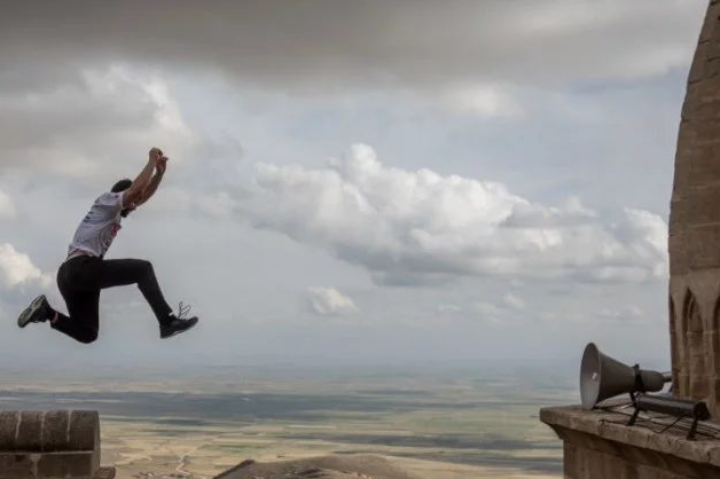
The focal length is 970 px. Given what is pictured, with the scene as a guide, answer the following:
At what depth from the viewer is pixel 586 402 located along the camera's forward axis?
324 inches

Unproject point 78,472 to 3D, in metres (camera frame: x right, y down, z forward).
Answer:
(-2.61, 2.16, 8.86)

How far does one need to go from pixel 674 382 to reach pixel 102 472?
5.26 meters

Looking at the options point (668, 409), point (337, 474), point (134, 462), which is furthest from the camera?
point (134, 462)

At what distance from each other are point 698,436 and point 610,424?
37.8 inches

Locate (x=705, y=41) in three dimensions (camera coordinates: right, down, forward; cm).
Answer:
(260, -149, 748)

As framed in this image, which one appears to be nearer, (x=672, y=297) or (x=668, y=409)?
(x=668, y=409)

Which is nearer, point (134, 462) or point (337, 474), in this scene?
point (337, 474)

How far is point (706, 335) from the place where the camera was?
706 centimetres

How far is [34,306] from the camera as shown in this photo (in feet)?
24.8

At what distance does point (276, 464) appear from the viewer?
166ft

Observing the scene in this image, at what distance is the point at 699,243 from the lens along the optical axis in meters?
7.31

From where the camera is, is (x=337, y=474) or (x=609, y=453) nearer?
(x=609, y=453)

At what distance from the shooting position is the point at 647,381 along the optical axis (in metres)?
7.82

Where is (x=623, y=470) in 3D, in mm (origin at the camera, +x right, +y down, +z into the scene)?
(1962, 1725, 7280)

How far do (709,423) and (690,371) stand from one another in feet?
3.24

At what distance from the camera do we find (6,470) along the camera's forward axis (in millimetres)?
8853

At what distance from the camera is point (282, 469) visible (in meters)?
48.9

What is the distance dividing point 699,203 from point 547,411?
7.26 ft

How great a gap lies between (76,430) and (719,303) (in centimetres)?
573

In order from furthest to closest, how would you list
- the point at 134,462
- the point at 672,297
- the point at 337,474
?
1. the point at 134,462
2. the point at 337,474
3. the point at 672,297

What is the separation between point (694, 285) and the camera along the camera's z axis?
23.9 ft

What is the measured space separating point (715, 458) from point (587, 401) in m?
2.47
